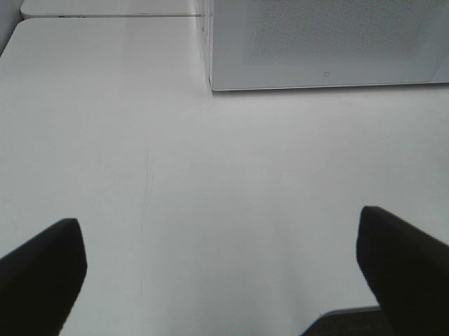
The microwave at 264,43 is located 40 centimeters from the end effector's fingertips.
